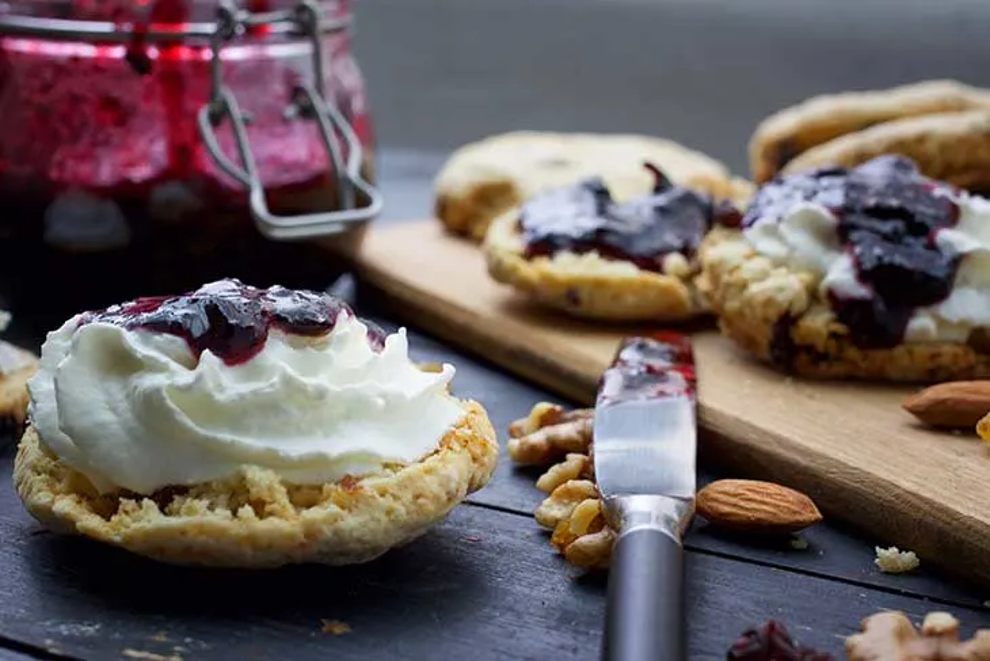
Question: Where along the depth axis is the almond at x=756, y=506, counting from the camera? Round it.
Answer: 15 inches

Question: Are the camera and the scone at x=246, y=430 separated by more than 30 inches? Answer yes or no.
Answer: no

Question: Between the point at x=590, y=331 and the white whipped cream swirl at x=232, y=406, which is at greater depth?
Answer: the point at x=590, y=331

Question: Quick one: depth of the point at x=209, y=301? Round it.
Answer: 14 inches

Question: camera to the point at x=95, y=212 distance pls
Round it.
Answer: 18 inches

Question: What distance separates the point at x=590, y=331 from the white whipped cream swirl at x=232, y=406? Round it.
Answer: 5 inches

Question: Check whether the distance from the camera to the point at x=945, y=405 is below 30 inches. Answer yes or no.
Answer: yes

